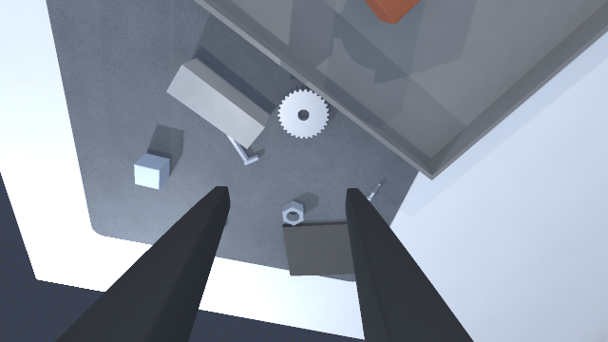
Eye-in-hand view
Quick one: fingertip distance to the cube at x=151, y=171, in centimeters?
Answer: 21.1 cm.
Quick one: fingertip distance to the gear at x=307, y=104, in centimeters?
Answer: 14.3 cm.
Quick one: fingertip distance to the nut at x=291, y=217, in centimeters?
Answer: 20.0 cm.
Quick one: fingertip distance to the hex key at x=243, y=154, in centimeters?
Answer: 16.4 cm.
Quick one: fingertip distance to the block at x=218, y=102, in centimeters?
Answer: 13.7 cm.
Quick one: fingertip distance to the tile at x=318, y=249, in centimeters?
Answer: 24.4 cm.
